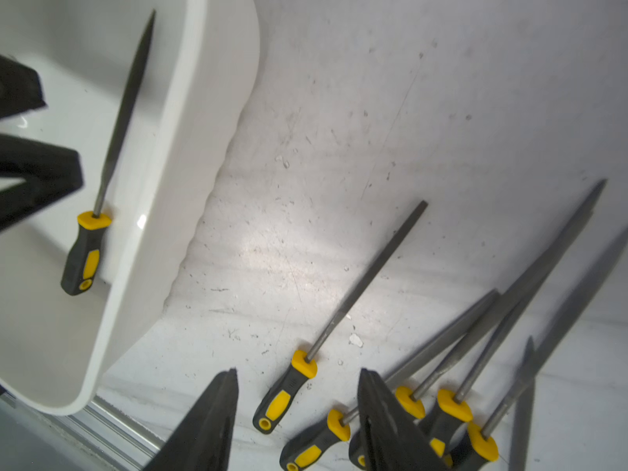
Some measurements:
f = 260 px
- the spot at (521, 355)/the spot at (472, 139) closer to camera: the spot at (472, 139)
- shallower of the spot at (163, 328) and the spot at (251, 271): the spot at (251, 271)
- viewer distance to the spot at (284, 225): 14.9 centimeters
- camera range to the spot at (263, 291): 16.4 centimeters
- distance the spot at (472, 139) to the spot at (284, 225): 9.7 centimeters
- sensor-to-spot at (594, 276) distance: 12.4 centimeters
- real distance the spot at (251, 271) to the spot at (263, 291): 1.4 centimeters
- true distance the spot at (163, 328) to the spot at (521, 355): 22.5 centimeters
